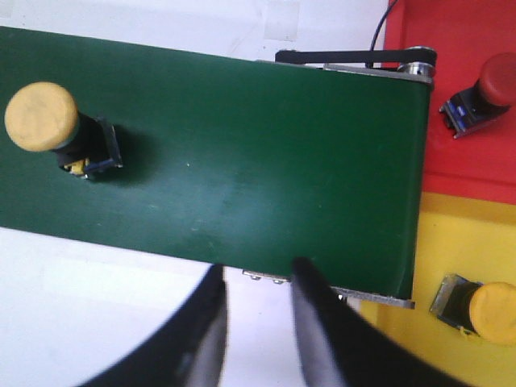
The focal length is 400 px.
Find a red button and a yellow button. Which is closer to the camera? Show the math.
Red button: pixel (497, 80), depth ≈ 27.0 cm
Yellow button: pixel (42, 110), depth ≈ 20.6 cm
Depths: 20.6 < 27.0
Answer: yellow button
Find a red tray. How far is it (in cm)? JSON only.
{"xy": [473, 165], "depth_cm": 33.5}
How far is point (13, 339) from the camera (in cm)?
33.1
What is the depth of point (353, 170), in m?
0.272
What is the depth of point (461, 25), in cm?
36.3
